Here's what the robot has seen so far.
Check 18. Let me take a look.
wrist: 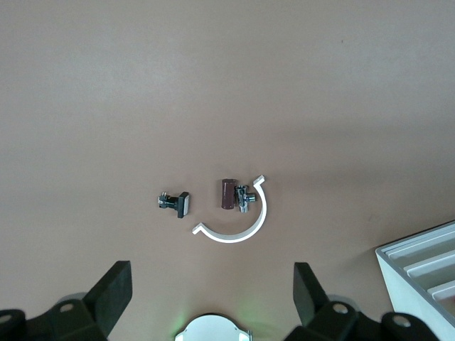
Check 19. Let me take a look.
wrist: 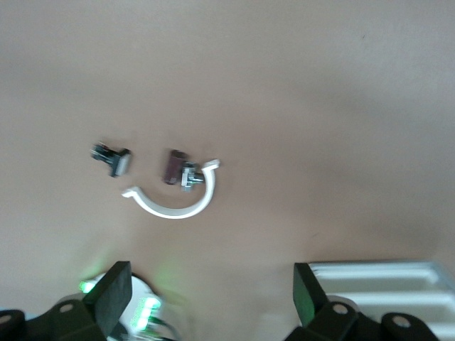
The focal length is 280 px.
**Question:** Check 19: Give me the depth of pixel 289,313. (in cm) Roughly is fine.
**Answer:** 71cm.

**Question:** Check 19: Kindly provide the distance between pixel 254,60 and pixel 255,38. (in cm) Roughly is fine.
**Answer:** 3cm.

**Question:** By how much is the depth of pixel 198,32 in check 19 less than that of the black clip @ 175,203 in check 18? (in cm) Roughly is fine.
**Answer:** 17cm.

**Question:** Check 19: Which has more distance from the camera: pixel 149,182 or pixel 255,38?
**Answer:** Pixel 149,182.

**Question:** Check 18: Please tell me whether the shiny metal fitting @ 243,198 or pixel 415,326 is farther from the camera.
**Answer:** The shiny metal fitting @ 243,198.

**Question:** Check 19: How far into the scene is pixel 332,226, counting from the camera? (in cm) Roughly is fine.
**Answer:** 58cm.

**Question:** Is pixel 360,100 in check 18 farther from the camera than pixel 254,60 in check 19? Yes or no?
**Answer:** Yes.

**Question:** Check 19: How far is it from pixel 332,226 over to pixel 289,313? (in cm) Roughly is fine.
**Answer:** 30cm.

